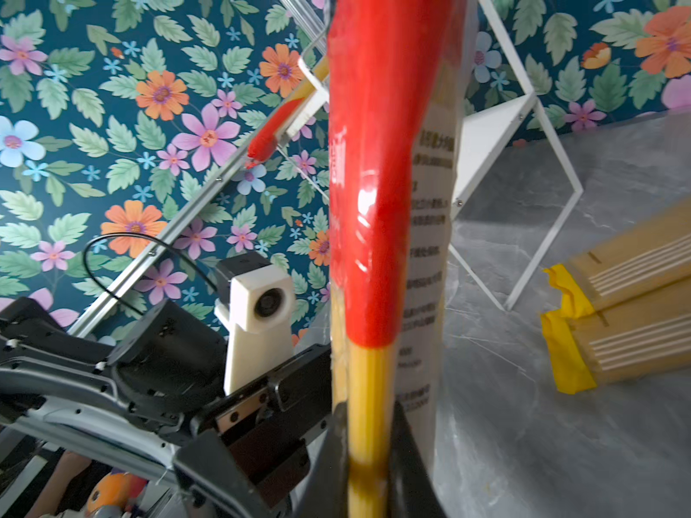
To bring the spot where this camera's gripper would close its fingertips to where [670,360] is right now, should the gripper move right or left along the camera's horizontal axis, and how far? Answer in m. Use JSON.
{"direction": "right", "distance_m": 0.254}

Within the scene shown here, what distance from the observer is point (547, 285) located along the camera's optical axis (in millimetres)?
347

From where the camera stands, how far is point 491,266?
43.5cm

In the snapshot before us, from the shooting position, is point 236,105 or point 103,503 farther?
point 103,503

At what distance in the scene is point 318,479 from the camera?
0.204ft

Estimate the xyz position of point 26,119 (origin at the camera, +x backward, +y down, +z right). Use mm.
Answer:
(-607, -255, -617)

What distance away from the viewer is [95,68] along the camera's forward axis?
63.1 cm

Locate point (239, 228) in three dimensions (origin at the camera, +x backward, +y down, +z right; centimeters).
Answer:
(-77.0, -7.6, -27.0)

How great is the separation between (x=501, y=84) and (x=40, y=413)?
839mm

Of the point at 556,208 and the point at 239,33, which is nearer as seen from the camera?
the point at 556,208

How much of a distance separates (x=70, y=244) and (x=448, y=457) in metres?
0.800

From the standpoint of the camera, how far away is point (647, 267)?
247mm

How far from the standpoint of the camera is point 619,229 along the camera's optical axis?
0.319 meters

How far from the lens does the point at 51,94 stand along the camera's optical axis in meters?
0.615

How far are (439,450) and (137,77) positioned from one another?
0.868 metres

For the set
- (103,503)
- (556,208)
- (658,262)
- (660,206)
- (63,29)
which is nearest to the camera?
(658,262)

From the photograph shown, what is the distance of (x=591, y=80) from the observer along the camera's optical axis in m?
0.421

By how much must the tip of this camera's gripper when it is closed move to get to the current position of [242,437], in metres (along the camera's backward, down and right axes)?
(-0.095, 0.058, -0.070)

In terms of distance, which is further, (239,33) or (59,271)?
(239,33)

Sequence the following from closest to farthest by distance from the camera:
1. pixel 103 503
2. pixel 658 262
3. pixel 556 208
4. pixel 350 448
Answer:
pixel 350 448
pixel 658 262
pixel 556 208
pixel 103 503

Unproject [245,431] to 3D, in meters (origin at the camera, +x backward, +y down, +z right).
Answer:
(-0.200, 0.106, -0.065)

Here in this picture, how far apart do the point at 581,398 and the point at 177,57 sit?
91.7 cm

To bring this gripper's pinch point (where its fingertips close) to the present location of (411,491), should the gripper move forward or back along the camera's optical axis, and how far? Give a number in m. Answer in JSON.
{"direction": "back", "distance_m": 0.042}

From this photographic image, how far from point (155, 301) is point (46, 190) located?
28.8 cm

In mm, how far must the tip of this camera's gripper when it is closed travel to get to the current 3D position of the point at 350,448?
29

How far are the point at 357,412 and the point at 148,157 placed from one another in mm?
798

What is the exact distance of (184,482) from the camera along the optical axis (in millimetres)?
160
